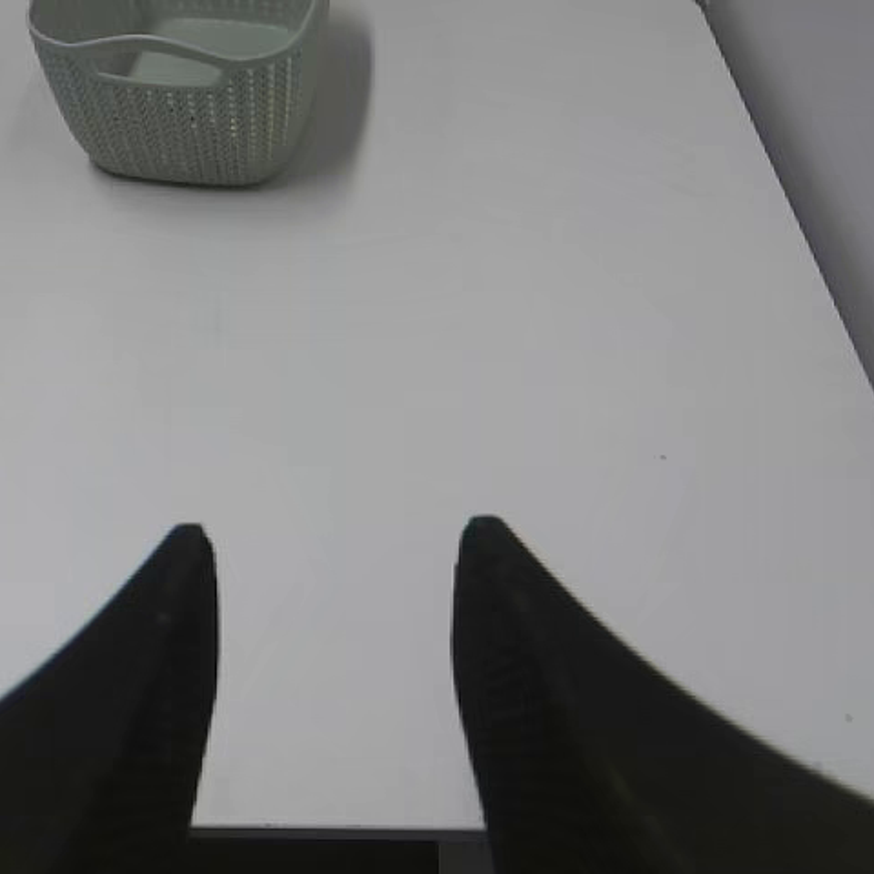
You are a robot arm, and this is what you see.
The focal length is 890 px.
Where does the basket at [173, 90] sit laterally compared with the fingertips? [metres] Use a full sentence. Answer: The horizontal offset in the image from the tool tip to the basket at [173, 90] is 0.076 metres to the left.
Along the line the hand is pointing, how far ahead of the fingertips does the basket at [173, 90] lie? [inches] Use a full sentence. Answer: Along the tool axis, the basket at [173, 90] sits beyond the tool tip by 14.8 inches.
